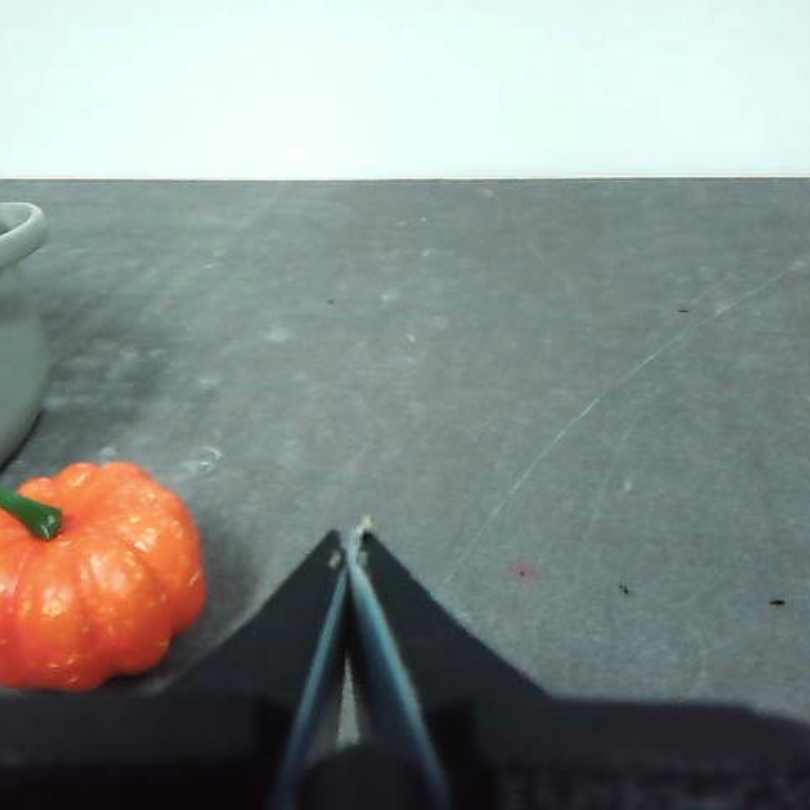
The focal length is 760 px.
For a person standing where the camera is and facing the same way, which hand, left or right, is nearer to the orange pumpkin?
A: left
B: right
A
If this photo were mirrored left to right, would the orange pumpkin end up on the left half?
A: no
B: yes
A
